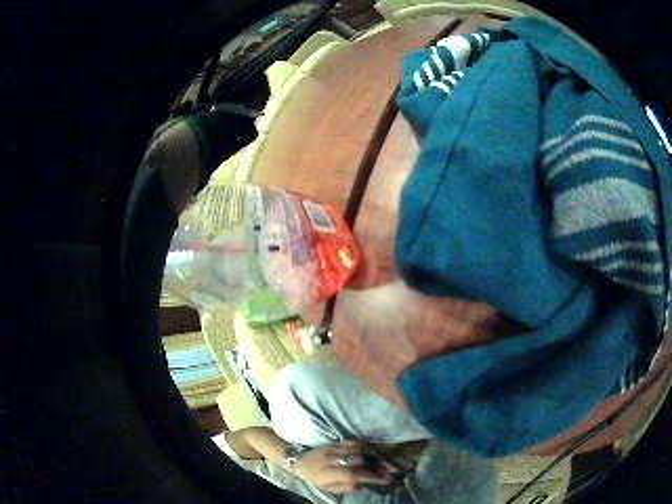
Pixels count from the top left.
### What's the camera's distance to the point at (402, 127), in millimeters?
Approximately 104 millimeters.

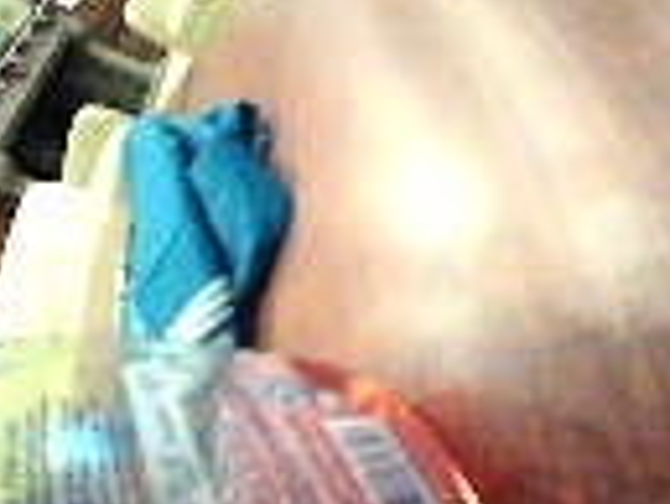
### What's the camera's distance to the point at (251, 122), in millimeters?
Approximately 262 millimeters.

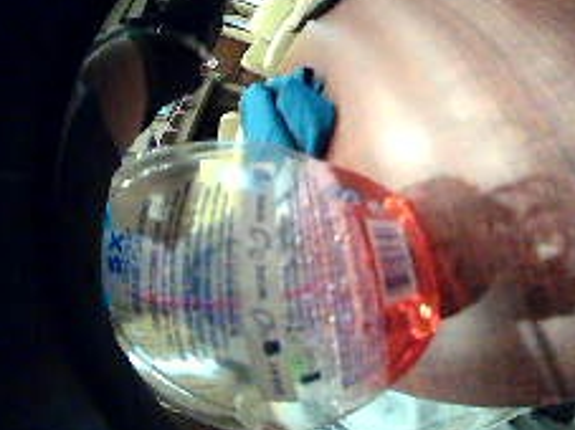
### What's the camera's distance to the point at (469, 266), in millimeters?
Approximately 54 millimeters.

